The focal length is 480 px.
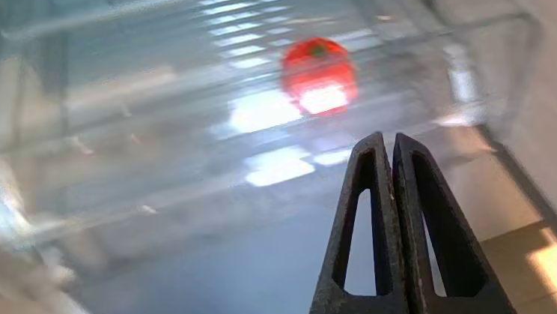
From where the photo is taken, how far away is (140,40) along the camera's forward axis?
60.9 centimetres

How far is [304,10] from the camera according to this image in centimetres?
62.6

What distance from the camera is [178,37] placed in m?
0.614

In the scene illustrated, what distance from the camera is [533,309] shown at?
1095 millimetres

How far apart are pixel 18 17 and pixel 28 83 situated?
7.0cm

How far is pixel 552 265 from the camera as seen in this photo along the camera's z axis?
3.786 ft

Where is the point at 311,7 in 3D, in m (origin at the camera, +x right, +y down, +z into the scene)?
(0.045, -0.195, 0.627)

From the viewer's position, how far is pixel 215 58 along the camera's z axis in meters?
0.600

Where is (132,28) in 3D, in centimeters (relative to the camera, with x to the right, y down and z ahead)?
(-17.1, -15.3, 60.5)

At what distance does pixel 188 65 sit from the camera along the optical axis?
600mm

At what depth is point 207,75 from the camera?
59.0cm

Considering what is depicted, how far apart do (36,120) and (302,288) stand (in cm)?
52.5
